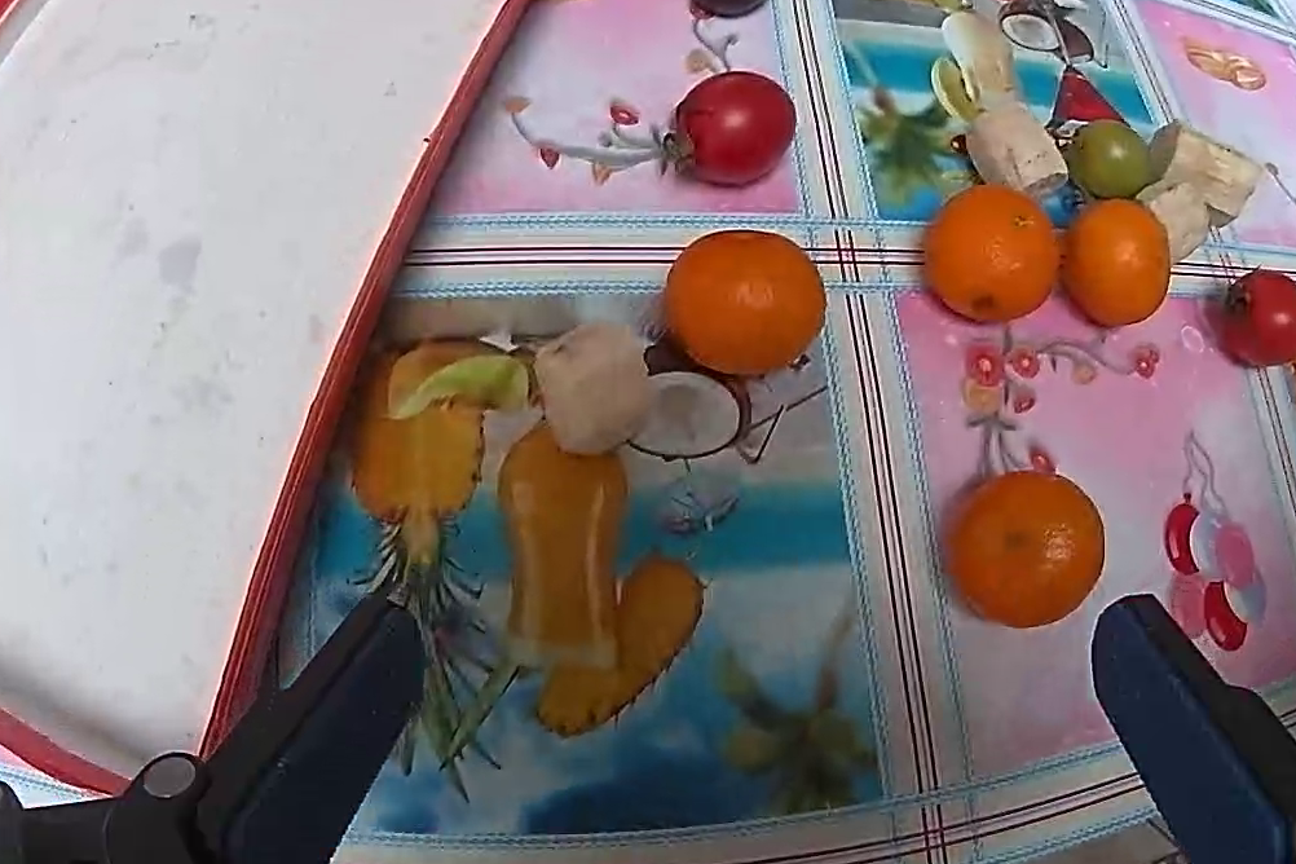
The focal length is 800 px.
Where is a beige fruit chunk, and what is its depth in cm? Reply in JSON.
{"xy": [590, 371], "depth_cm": 16.3}
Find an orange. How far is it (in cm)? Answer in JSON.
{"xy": [1022, 536], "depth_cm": 16.2}
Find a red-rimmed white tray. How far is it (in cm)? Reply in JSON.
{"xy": [73, 331], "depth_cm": 15.2}
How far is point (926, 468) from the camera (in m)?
0.194
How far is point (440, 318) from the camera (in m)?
0.185
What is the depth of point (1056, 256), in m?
0.196
